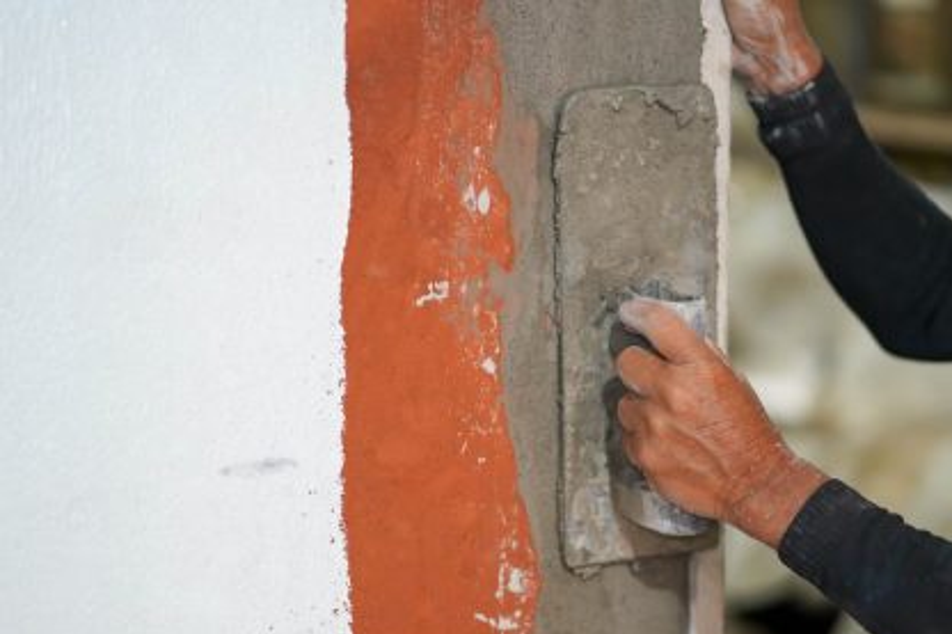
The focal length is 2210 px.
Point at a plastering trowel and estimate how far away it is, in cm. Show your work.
Location: (614, 264)
Opposite edges: (609, 561), (641, 90)
Apparent span = sqrt((641 - 609)^2 + (561 - 90)^2) = 472 px
Physical span: about 28.5 cm
Depth = focal length * physical span / apparent span = 2210 * 28.5 / 472 = 133.4 cm
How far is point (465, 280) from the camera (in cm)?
129.3
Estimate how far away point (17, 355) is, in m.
1.192
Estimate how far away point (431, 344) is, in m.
1.290
